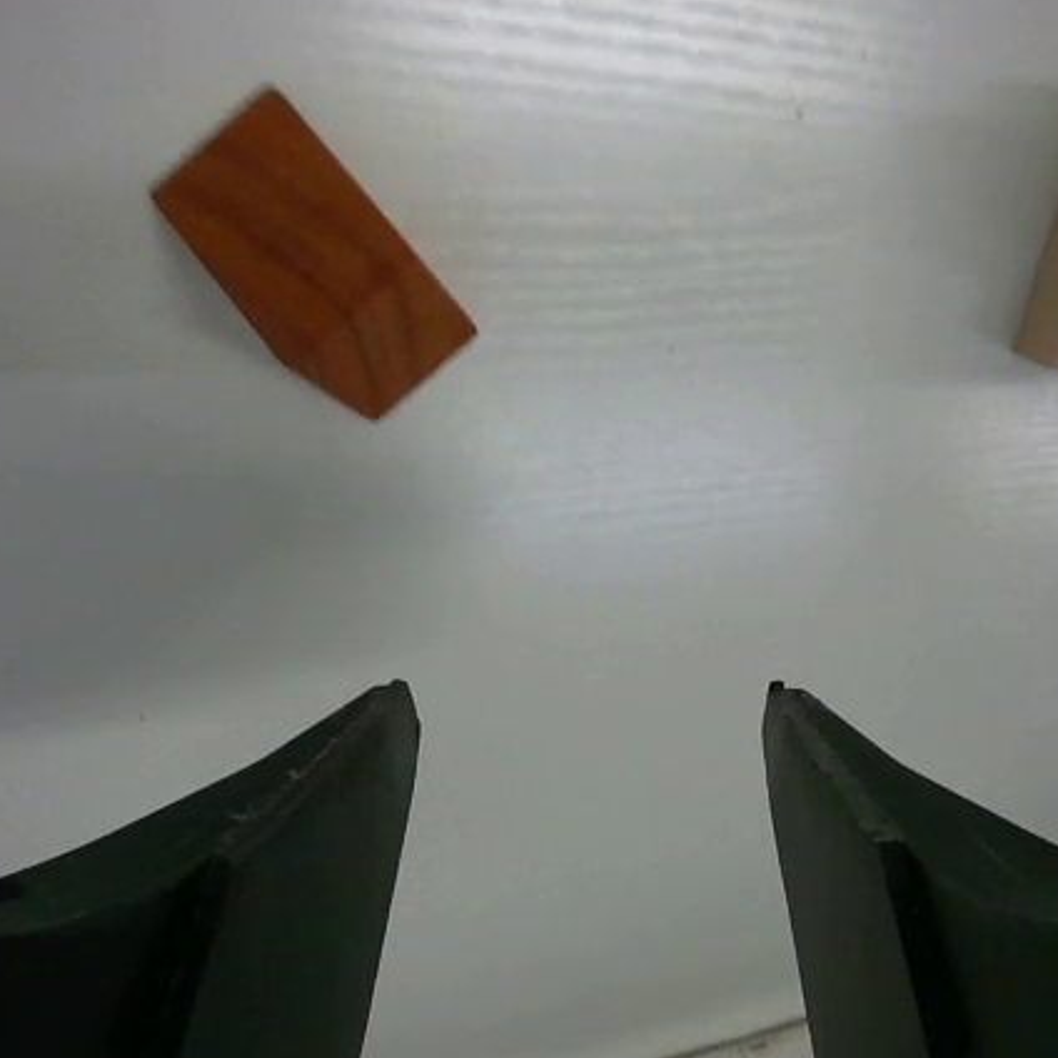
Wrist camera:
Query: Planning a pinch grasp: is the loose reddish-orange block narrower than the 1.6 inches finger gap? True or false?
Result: True
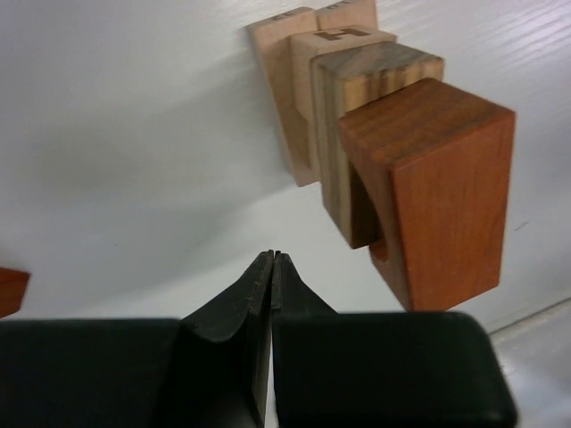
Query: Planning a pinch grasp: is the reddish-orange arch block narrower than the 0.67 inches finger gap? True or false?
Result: False
